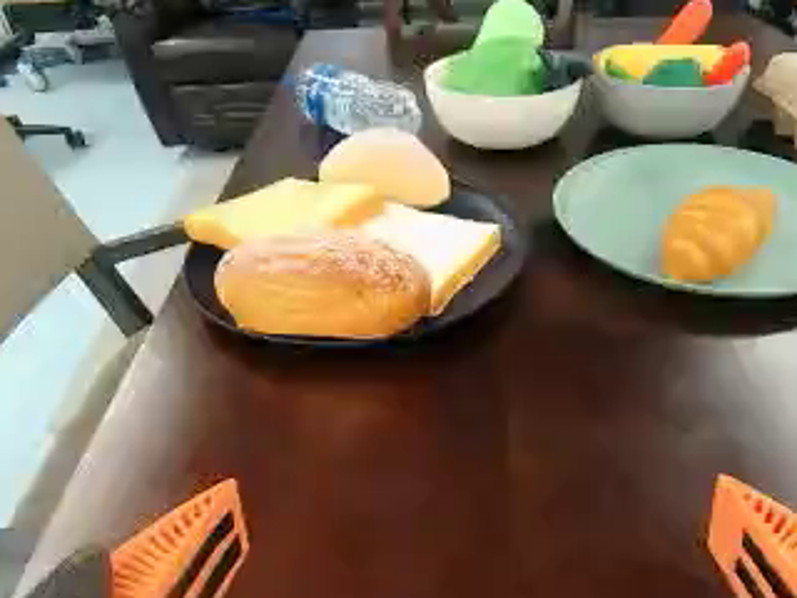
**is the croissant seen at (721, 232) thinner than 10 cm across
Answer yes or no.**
Yes.

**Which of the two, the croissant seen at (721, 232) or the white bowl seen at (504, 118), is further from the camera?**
The white bowl is more distant.

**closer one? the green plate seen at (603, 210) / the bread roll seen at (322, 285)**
The bread roll, by the look of it.

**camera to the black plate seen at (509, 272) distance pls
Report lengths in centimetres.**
I'd say 42.9 cm.

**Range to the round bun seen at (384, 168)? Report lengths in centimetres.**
Somewhere near 48.9 cm.

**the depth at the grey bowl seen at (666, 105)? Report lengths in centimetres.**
Somewhere near 59.2 cm.

